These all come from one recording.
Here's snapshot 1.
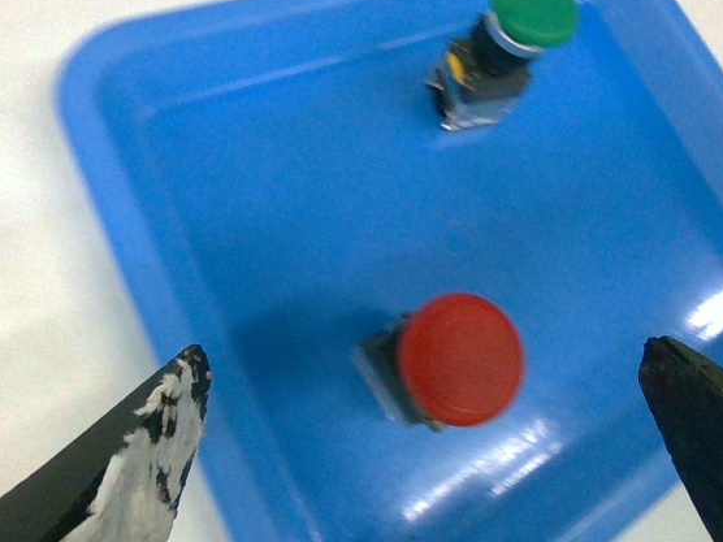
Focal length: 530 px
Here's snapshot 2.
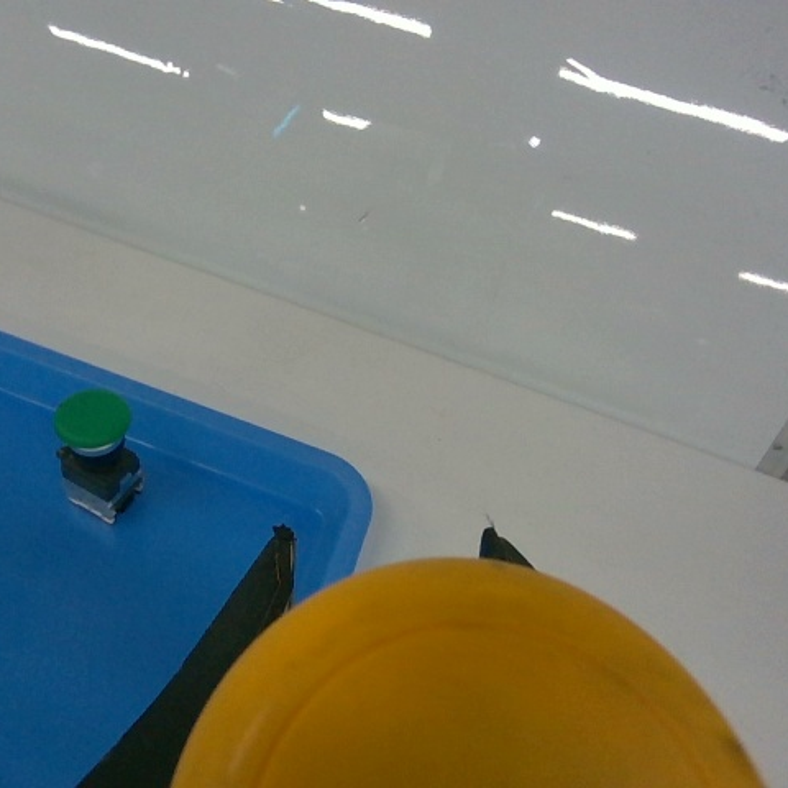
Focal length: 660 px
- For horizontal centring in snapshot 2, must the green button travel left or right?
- Right.
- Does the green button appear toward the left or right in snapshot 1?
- Right.
